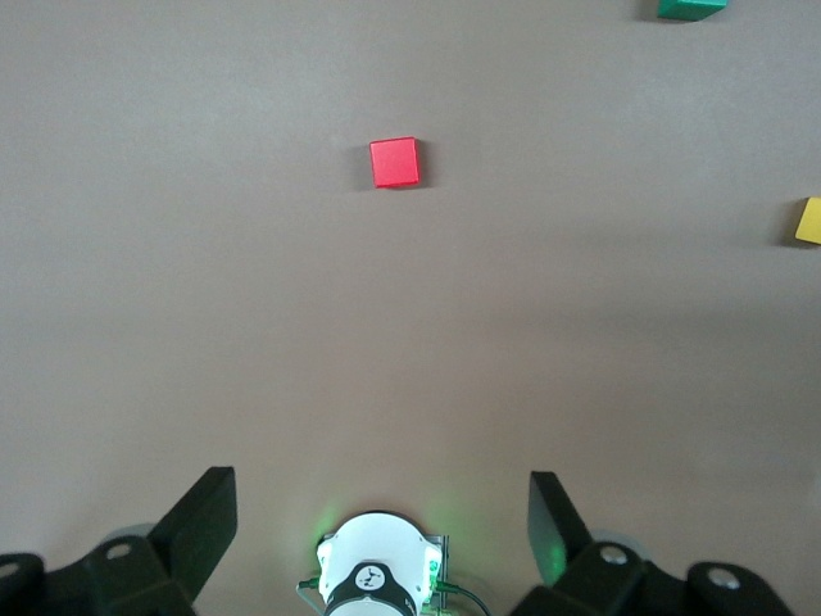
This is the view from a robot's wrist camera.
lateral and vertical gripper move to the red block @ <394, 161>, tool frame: left by 12 mm and up by 194 mm
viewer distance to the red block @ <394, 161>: 541 mm
